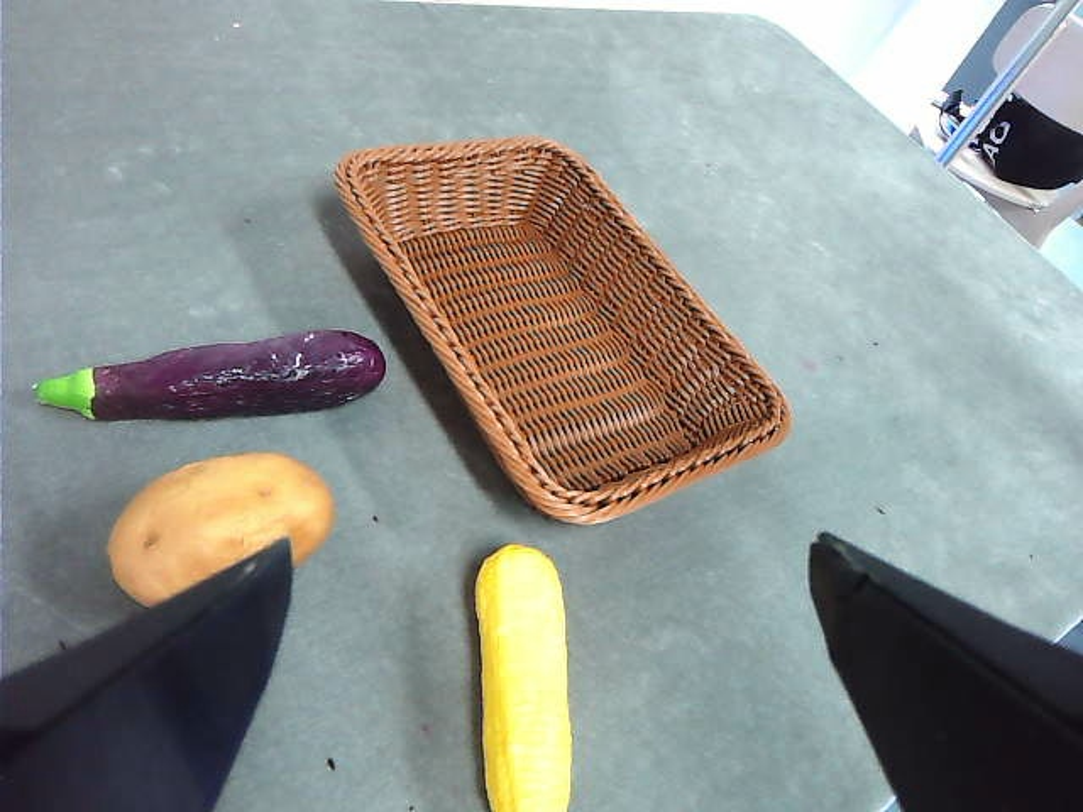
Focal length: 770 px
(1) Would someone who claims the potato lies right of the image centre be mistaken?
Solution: Yes.
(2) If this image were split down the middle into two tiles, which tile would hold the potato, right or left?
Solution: Left.
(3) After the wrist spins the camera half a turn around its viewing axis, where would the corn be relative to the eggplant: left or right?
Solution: Left.
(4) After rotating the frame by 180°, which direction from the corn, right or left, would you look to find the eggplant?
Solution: Right.
